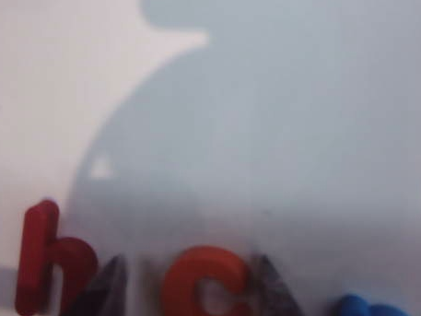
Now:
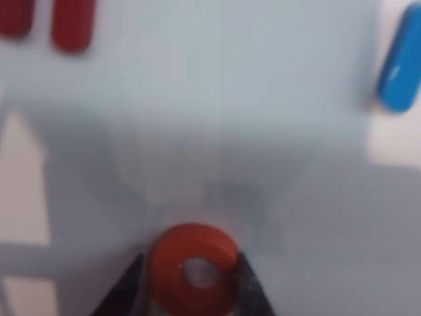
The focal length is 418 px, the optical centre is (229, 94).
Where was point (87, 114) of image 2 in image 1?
out of view
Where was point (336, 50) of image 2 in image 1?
out of view
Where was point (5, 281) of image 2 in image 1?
out of view
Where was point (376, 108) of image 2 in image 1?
out of view
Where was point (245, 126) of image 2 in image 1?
out of view
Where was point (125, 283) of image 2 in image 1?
on the gripper
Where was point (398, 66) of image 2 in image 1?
out of view
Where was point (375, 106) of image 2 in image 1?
out of view
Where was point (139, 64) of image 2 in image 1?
out of view
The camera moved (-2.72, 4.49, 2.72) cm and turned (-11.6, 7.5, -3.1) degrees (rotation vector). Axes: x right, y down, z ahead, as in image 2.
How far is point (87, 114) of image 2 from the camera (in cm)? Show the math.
Match in image 1: out of view, so can't triangulate
Depth by eye ≈ 9.5 cm
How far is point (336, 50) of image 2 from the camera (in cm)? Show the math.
Match in image 1: out of view, so can't triangulate
Depth by eye ≈ 8.6 cm
